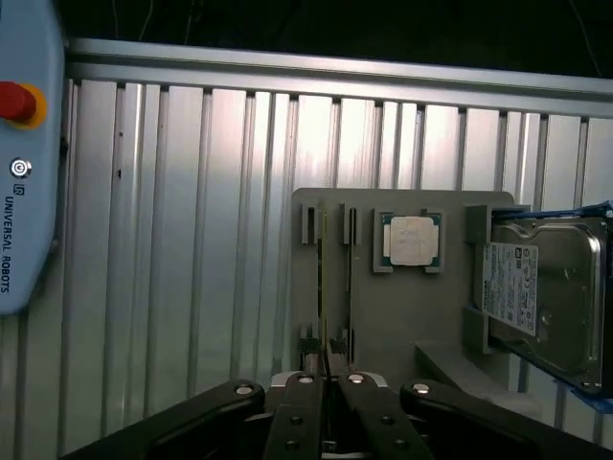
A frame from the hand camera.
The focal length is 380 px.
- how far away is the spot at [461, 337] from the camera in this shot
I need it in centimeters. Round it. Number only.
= 35
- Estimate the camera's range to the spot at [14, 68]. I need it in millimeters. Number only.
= 301
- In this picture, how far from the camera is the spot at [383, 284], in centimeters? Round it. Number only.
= 34
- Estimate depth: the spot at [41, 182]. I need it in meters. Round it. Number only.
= 0.30
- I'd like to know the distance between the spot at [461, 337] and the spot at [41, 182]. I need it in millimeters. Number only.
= 388
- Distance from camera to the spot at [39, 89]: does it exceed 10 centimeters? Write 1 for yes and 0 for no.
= 1
